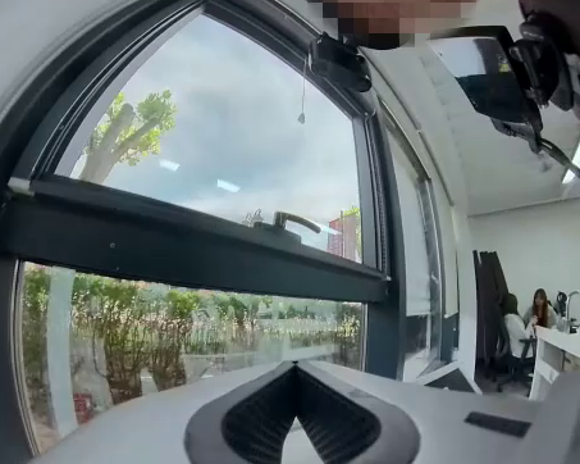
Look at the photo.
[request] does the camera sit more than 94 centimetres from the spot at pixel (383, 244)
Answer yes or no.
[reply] no
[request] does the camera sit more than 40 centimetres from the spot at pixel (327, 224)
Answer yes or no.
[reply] yes
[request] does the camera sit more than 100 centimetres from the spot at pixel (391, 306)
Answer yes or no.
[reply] no
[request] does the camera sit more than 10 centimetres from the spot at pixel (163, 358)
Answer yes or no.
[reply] yes
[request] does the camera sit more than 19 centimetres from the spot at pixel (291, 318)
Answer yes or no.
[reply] yes
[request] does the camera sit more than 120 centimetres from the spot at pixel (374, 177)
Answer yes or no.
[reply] no
